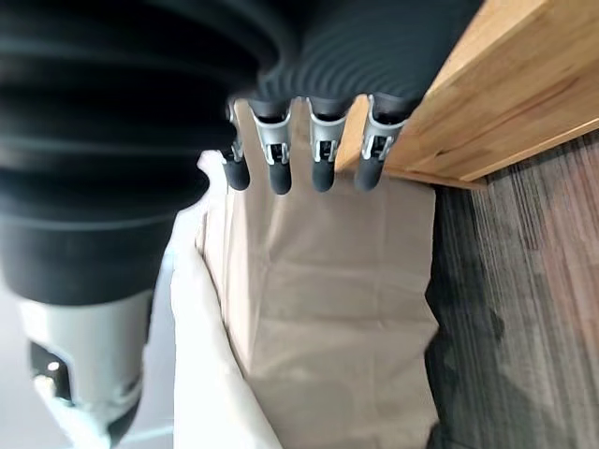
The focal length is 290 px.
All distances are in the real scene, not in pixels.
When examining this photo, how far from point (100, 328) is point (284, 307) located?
46.5cm

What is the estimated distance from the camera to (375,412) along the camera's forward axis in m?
0.504

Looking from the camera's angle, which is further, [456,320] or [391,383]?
[456,320]

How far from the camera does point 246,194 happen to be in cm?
54.8

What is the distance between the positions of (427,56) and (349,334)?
50.8 cm

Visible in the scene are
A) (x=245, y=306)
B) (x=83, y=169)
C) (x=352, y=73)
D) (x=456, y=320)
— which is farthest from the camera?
(x=456, y=320)

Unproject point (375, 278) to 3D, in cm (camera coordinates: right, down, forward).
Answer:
(17.6, 7.6, 57.5)

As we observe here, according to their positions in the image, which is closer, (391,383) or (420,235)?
(391,383)

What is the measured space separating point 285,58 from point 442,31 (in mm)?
34

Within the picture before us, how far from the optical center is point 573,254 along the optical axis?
51.9cm

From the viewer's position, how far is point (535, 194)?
1.897 ft

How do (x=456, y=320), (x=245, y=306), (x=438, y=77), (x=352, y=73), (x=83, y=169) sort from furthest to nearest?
(x=456, y=320) → (x=245, y=306) → (x=438, y=77) → (x=352, y=73) → (x=83, y=169)

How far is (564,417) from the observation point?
50.8 cm

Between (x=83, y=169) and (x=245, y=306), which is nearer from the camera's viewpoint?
(x=83, y=169)

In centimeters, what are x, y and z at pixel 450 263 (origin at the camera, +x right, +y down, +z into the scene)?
(40.5, 5.9, 72.6)

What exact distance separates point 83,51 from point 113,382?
0.211 ft

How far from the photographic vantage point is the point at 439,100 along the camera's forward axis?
1.294 ft

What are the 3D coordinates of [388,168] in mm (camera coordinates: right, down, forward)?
(197, -134, 562)

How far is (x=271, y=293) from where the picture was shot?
1.693 feet

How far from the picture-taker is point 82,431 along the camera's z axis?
6.7 cm

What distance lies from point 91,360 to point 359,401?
534 mm

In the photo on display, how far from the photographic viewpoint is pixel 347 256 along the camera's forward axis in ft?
1.866

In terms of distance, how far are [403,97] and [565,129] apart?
1.913ft
